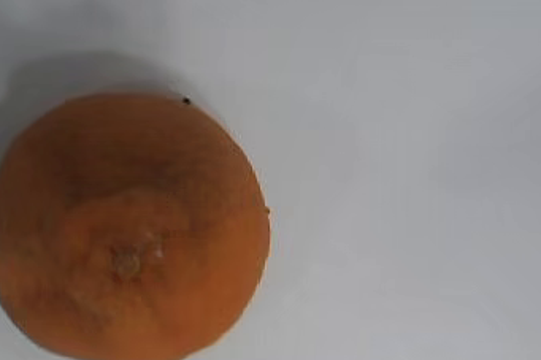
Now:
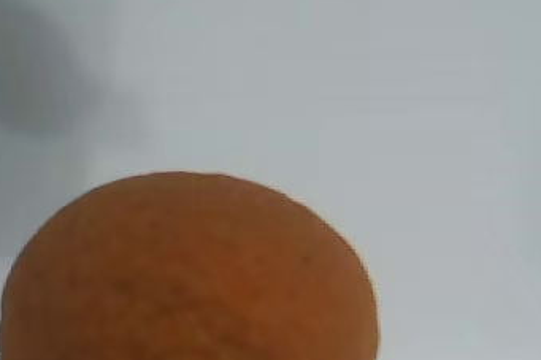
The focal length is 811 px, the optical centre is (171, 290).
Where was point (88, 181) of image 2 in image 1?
out of view
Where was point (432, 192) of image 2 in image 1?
out of view
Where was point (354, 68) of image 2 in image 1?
out of view
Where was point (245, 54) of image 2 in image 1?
out of view
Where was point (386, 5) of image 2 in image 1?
out of view
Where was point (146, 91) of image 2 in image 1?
out of view
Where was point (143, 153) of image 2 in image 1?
out of view
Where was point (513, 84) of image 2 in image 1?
out of view
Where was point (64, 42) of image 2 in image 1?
out of view
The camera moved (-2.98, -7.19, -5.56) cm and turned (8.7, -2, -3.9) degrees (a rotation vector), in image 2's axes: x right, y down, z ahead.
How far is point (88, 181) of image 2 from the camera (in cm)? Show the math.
Match in image 1: out of view, so can't triangulate
Depth by eye ≈ 33.7 cm
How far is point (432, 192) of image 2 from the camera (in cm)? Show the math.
Match in image 1: out of view, so can't triangulate
Depth by eye ≈ 33.0 cm
